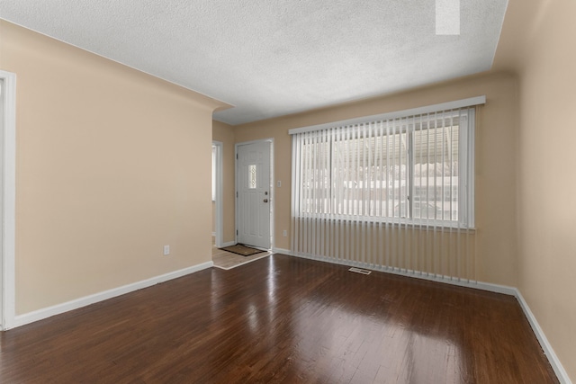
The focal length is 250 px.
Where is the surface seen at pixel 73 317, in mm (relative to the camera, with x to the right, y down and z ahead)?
(-1987, 1166, 2334)

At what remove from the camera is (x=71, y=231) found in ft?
8.18

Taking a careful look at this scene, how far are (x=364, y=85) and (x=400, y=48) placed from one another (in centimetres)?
86

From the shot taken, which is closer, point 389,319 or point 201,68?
point 389,319

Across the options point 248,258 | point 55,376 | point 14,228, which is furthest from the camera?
point 248,258

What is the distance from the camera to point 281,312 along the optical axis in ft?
8.04

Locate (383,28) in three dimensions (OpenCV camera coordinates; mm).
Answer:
(780, -1332, 2051)

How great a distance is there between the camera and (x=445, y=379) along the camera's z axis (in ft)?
5.20

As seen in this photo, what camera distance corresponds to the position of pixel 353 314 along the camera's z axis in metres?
2.43

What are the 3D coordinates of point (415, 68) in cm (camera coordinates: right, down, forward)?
(139, -135, 276)

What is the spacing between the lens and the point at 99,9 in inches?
73.0

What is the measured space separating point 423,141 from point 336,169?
4.21ft

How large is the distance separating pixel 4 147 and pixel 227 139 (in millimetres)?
3388

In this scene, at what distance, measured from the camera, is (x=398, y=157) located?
3.46 m

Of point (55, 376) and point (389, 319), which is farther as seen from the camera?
point (389, 319)

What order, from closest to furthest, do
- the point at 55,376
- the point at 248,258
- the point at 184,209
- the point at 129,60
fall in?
1. the point at 55,376
2. the point at 129,60
3. the point at 184,209
4. the point at 248,258

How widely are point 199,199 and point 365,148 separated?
2.59 m

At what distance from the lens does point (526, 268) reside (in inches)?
97.0

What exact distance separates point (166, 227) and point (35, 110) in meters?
1.73

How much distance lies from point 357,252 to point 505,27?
9.77 ft

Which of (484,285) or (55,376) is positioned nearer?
(55,376)

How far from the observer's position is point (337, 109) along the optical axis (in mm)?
4074

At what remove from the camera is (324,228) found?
420cm
